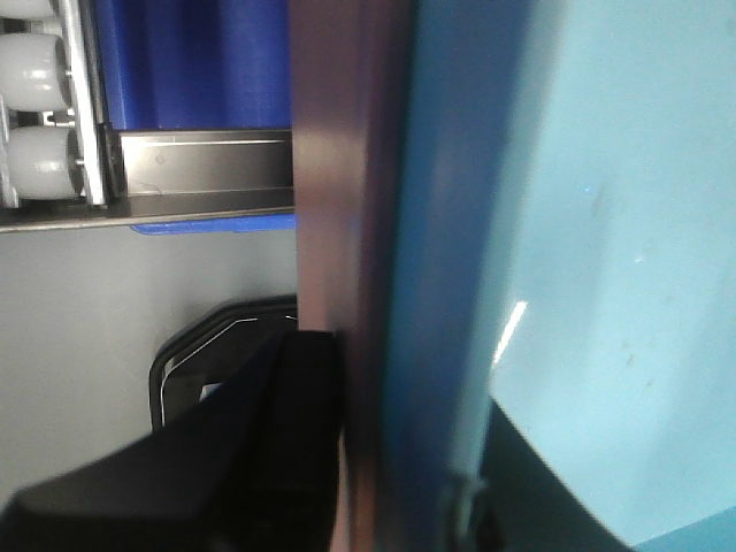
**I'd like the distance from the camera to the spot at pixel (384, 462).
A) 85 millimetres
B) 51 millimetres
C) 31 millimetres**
A) 85 millimetres

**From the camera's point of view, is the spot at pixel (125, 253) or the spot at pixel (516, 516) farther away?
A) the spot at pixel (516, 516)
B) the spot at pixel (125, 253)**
B) the spot at pixel (125, 253)

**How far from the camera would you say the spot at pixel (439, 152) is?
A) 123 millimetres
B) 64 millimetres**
B) 64 millimetres

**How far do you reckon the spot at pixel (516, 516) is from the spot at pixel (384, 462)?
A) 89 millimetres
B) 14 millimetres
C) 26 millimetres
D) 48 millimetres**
C) 26 millimetres

